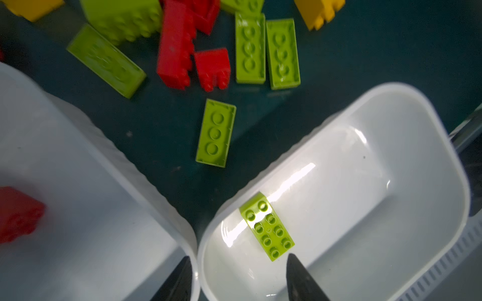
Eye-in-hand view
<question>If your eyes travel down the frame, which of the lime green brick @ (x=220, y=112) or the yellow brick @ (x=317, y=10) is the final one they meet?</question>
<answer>the lime green brick</answer>
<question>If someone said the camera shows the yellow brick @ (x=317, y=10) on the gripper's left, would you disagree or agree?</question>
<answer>disagree</answer>
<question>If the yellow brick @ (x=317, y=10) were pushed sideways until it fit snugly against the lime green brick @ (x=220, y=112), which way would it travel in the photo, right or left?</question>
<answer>left</answer>
